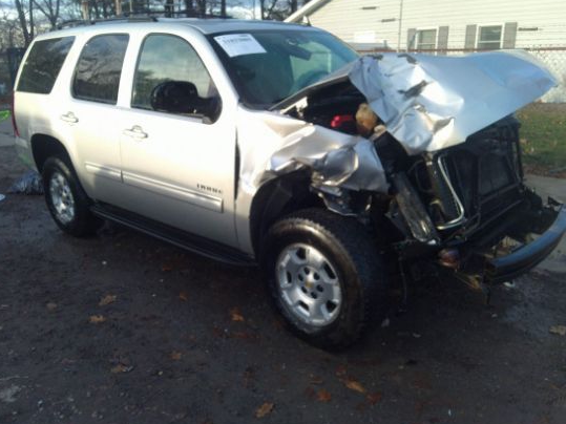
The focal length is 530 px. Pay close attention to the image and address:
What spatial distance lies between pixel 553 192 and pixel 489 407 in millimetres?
4287

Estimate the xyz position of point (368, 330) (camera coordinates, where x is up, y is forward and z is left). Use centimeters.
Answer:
(-68, 307, -49)

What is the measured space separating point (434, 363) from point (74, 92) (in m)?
3.77

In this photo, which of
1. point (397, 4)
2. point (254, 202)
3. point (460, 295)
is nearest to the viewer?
point (254, 202)

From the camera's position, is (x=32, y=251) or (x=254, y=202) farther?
(x=32, y=251)

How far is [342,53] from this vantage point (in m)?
4.42

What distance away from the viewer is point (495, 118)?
9.47 ft

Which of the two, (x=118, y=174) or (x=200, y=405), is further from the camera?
(x=118, y=174)

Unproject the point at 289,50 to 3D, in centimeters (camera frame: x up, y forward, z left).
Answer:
(122, 401, -5)

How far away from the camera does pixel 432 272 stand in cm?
322

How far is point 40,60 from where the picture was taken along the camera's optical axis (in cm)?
535

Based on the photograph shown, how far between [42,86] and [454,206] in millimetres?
4155

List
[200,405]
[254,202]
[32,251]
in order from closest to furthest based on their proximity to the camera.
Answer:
1. [200,405]
2. [254,202]
3. [32,251]

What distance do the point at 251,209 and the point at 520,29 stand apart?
16.5m

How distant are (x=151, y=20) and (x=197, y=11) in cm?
85

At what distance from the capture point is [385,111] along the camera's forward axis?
2.85 metres

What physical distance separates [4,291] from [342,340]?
2854 millimetres

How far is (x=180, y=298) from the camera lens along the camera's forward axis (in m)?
4.11

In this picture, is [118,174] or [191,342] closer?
[191,342]

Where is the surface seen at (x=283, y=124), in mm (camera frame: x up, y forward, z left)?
(520, 3156, 0)

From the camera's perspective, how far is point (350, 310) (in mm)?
3019

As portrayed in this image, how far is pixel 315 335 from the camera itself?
128 inches

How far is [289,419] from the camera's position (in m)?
2.79
